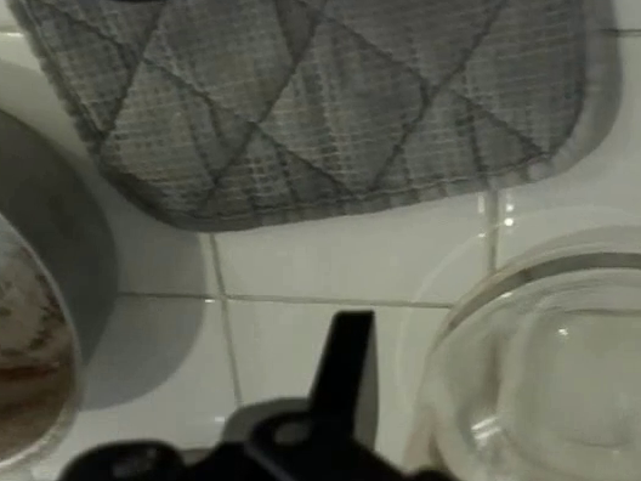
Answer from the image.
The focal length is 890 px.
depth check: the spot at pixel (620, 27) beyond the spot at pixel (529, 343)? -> no
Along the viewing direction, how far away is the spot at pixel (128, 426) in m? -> 0.427 meters
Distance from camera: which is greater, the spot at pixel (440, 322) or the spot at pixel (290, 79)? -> the spot at pixel (440, 322)
